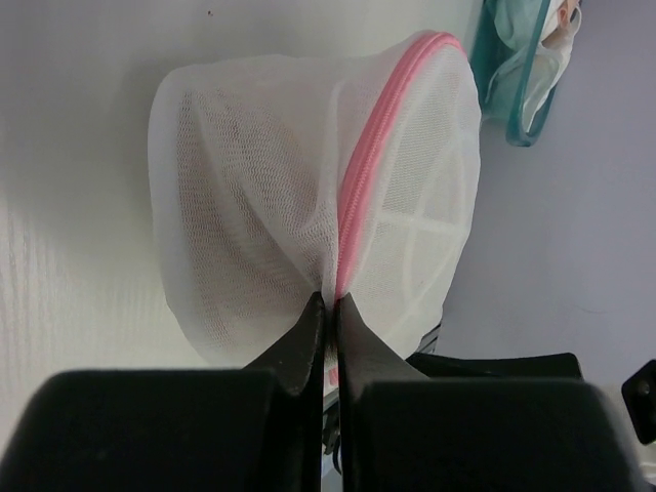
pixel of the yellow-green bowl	Not in frame
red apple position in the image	Not in view
measured depth of the pink zipper (mm)	137
can see the laundry bag	Yes
